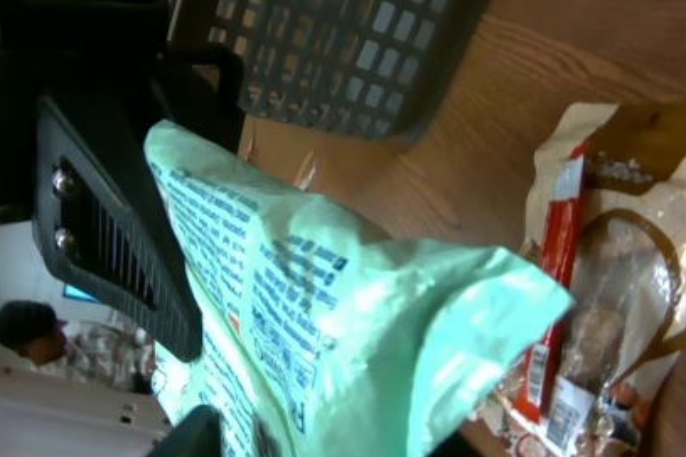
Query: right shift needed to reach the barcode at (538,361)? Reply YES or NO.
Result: YES
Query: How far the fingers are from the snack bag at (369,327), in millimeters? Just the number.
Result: 35
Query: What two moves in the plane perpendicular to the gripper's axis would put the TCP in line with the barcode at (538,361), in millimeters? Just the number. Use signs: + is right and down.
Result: (116, 116)
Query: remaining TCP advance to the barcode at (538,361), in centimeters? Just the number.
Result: 17.1
